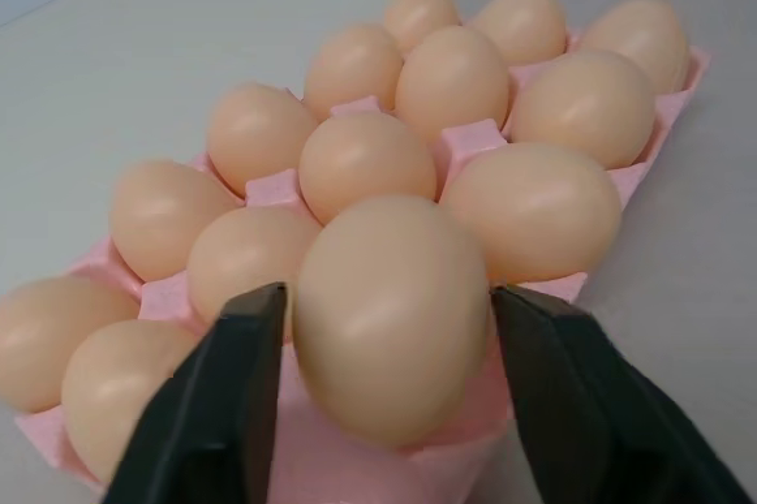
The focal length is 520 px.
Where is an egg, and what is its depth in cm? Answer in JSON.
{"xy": [388, 314], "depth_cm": 8.9}
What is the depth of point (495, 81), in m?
0.168
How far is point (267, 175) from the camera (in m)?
0.169
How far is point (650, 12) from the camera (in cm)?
17.3
